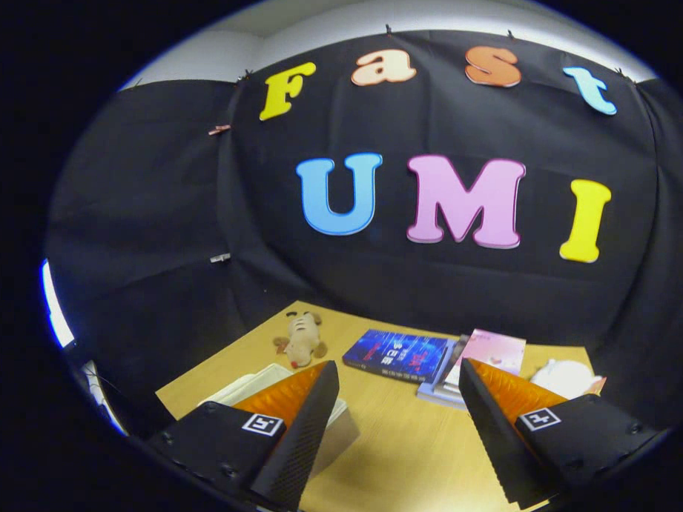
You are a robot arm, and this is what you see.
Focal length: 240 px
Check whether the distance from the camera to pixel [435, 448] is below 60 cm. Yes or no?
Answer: yes
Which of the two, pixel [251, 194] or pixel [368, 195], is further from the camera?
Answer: pixel [251, 194]
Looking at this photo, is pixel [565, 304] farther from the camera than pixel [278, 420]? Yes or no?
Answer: yes
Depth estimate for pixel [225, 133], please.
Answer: 98.7 cm
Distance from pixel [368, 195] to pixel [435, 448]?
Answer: 82.6 cm
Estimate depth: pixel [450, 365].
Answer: 48.2 cm
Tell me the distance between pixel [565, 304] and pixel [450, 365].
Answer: 51.8 cm
